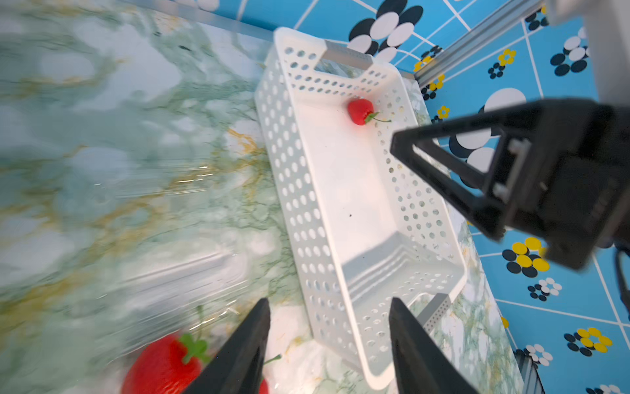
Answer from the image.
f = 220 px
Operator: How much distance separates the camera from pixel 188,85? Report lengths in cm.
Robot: 21.6 centimetres or so.
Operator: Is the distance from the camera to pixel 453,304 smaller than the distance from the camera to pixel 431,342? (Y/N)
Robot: N
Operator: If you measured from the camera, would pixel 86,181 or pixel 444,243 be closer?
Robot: Pixel 86,181, by the look of it.
